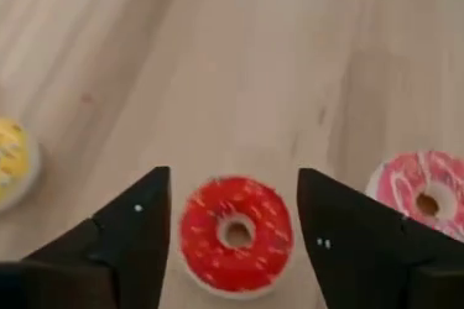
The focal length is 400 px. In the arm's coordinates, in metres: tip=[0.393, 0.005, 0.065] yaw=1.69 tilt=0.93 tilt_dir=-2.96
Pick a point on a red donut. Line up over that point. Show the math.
Red donut: at (235, 234)
Spot straight below the gripper: (239, 243)
Gap right in the image ~ -0.001 m
Gap up in the image ~ 0.005 m
Image right, in the arm's axes = (cos(yaw), sin(yaw)) = (cos(1.69), sin(1.69)) = (-0.119, 0.993)
Image up, in the arm's axes = (-sin(yaw), cos(yaw)) = (-0.993, -0.119)
Move = gap right * image right + gap up * image up = -0.001 * (-0.119, 0.993) + 0.005 * (-0.993, -0.119) = (-0.005, -0.002) m
Goal = tip + move = (0.393, 0.005) + (-0.005, -0.002) = (0.388, 0.003) m
Length of the move = sqrt((-0.005)**2 + (-0.002)**2) = 0.005 m
Lined up to begin with (within 0.02 m)? 0.005 < 0.02, so yes
